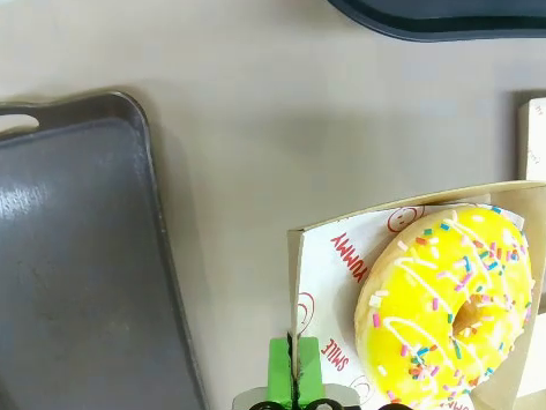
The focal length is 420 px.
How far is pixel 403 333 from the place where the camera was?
142 millimetres

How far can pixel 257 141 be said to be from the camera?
0.316 metres

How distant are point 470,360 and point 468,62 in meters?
0.242

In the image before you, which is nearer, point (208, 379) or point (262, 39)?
point (262, 39)

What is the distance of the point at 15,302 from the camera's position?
353 mm

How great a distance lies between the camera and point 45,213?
0.329 metres

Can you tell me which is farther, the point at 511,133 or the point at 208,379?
the point at 208,379

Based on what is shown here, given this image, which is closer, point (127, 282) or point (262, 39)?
point (262, 39)

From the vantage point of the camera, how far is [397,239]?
15.0cm

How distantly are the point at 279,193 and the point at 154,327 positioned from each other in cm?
16.6

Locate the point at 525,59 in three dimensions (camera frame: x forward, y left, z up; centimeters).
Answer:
(29.3, -21.0, 12.7)

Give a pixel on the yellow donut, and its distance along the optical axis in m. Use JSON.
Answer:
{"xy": [447, 304], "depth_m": 0.144}

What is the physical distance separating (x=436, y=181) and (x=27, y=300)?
1.284 feet

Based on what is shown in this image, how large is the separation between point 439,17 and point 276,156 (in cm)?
17.0

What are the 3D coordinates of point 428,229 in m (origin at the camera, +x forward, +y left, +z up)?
(0.148, -0.058, -0.009)

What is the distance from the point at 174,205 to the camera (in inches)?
12.98

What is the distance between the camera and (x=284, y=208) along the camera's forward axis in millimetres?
330

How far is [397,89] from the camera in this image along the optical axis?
30.4 cm
